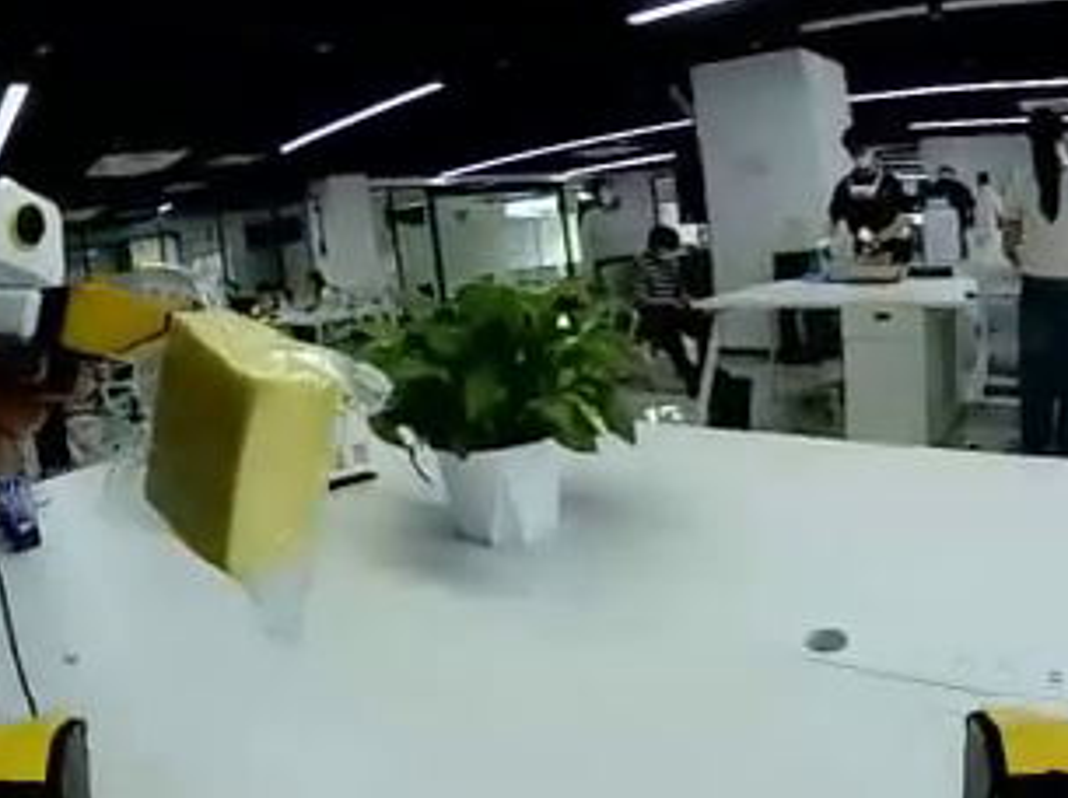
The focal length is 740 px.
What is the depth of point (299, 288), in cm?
584.6
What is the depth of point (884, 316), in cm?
293.9
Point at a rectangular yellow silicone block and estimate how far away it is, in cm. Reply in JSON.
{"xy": [246, 407], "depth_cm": 22.9}
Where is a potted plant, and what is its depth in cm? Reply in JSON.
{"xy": [502, 372], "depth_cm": 84.1}
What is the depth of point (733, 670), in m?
0.576
